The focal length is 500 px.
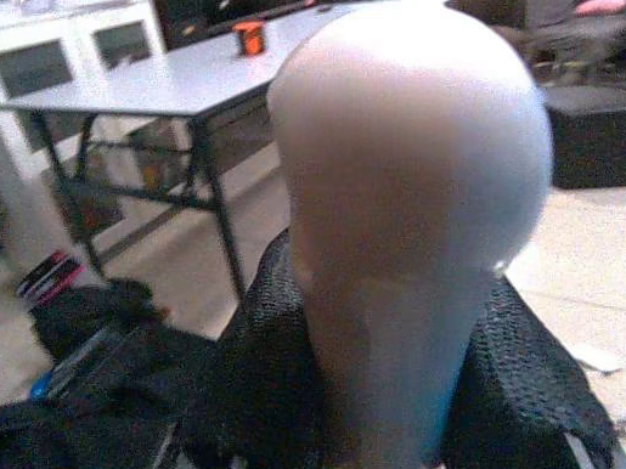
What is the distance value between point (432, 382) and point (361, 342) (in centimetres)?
1.1

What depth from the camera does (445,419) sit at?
2.71 inches

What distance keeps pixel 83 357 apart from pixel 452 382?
1086 millimetres

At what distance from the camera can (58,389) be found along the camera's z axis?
3.168 feet

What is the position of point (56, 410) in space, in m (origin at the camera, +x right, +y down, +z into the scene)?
(-0.406, 0.278, 0.809)

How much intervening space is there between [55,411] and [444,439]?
2.891 feet

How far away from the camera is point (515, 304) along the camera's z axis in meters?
0.07

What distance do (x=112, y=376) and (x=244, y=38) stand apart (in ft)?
2.82

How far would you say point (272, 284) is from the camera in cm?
6.9

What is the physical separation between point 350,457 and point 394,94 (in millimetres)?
52

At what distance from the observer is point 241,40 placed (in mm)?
1278

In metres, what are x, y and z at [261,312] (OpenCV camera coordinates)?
(-0.007, 0.010, 0.066)

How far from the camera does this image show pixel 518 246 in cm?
5.7

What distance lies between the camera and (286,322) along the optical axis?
0.06m

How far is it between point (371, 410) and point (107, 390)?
963 mm

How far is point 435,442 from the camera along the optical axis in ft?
0.23

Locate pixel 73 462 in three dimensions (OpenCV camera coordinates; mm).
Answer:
(-333, 317, 713)

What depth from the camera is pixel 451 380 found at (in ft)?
0.20
